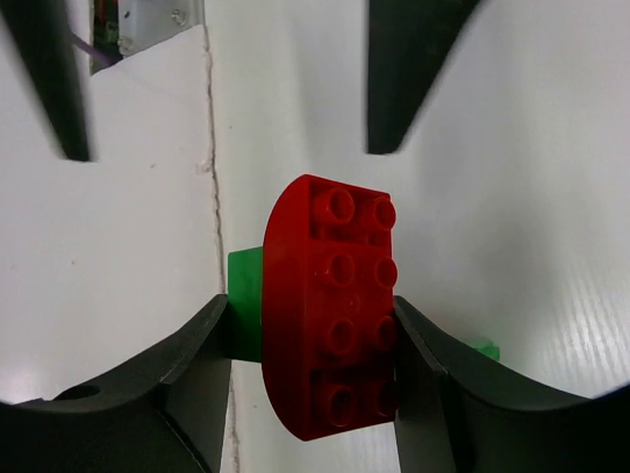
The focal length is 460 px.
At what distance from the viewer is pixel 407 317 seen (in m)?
0.122

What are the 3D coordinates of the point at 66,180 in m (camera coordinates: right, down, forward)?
(-0.226, -0.051, 0.415)

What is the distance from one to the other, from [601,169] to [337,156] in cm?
15.4

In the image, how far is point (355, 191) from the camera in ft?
0.393

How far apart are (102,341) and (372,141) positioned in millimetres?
322

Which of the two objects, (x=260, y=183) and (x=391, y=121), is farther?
(x=260, y=183)

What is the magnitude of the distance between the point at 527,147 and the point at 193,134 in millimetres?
240

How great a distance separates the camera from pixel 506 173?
0.260 m

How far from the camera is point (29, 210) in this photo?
17.00 inches

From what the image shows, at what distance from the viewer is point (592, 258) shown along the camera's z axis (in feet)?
0.773

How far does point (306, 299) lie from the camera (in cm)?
10.7

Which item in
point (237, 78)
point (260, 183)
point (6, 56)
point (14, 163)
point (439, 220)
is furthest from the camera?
point (6, 56)

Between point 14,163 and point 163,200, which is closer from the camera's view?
point 163,200

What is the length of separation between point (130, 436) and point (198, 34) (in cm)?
37.0

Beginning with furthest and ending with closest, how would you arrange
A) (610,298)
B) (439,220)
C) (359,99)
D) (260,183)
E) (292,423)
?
(260,183) → (359,99) → (439,220) → (610,298) → (292,423)

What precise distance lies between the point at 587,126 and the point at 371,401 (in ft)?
0.699

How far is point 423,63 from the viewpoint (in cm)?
10.8

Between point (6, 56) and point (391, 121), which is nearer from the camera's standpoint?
point (391, 121)

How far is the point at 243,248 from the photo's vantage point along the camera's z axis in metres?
0.328

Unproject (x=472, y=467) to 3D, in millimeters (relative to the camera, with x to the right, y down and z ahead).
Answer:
(24, 36, 69)

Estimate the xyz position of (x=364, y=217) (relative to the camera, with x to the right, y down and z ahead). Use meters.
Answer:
(0.013, -0.005, 0.122)

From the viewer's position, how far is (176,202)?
1.171 ft

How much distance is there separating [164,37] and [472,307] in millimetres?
325
